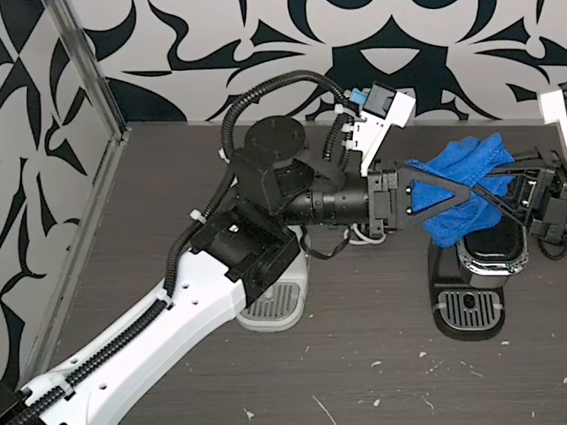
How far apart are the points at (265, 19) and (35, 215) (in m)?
0.536
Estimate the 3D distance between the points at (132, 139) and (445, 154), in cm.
85.4
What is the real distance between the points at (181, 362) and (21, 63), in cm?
69.4
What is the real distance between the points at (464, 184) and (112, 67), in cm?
85.6
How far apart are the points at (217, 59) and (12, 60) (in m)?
0.347
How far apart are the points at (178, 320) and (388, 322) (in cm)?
51.8
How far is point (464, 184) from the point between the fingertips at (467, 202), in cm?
2.3
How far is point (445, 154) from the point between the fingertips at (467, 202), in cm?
5.6
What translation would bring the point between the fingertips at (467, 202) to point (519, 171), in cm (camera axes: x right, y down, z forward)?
4.4, -3.2, -3.7
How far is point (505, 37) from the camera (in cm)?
109.7
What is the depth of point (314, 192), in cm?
56.3
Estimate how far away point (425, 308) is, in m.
0.957
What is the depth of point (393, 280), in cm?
98.4
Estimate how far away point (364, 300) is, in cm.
96.9
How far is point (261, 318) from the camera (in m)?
0.919
